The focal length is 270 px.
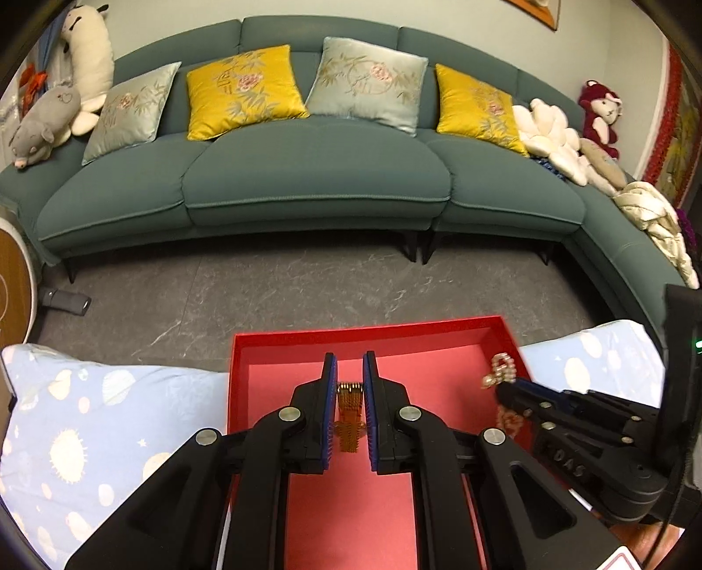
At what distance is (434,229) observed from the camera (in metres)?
0.817

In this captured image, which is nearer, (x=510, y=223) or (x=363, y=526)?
(x=363, y=526)

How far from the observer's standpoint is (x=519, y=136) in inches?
33.92

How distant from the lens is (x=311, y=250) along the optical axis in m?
0.924

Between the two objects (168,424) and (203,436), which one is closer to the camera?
(203,436)

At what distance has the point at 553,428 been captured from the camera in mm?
97

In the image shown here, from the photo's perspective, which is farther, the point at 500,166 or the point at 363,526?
the point at 500,166

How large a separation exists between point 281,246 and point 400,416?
910 mm

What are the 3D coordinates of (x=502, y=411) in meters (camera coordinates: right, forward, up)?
(0.110, 0.165, -0.086)

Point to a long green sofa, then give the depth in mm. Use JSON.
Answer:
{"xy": [307, 183], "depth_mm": 587}

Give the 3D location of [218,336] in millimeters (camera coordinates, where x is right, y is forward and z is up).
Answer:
(-360, 664, -113)

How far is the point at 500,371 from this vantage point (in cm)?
17.6

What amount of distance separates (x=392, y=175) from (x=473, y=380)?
0.541 m

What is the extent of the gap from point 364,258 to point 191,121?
797 mm

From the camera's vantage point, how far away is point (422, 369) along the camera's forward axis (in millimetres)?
241

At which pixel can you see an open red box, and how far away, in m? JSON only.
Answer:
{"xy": [364, 333], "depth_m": 0.213}

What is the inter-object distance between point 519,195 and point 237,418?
0.889 meters

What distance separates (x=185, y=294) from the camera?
741 mm

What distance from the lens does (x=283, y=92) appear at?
2.385 feet

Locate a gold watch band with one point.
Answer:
(349, 410)
